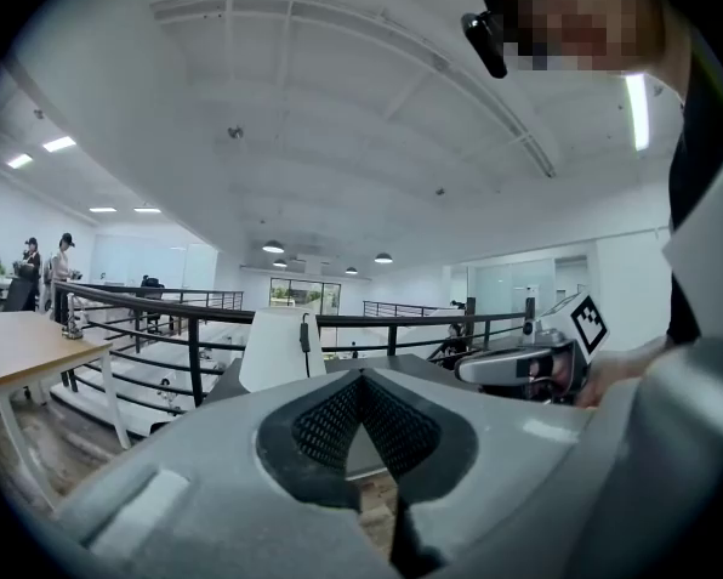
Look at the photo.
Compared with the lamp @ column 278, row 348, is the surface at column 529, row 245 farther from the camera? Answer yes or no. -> yes
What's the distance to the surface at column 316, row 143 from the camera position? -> 2.60m
